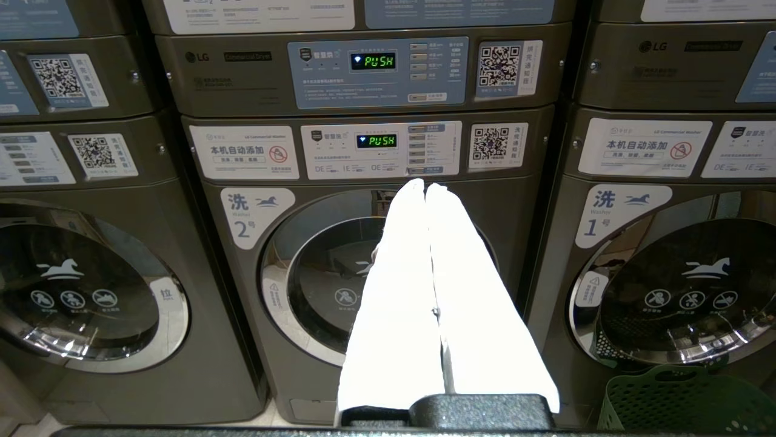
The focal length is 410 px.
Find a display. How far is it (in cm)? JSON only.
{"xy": [365, 61], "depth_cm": 63.5}
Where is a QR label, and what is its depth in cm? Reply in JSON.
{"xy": [106, 161], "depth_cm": 74.8}
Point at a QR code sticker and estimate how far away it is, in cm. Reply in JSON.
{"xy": [499, 56], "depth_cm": 63.9}
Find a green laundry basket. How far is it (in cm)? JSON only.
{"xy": [675, 399], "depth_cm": 103.8}
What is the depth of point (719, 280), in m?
0.871
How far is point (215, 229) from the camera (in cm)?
92.0
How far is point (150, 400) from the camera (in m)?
1.186
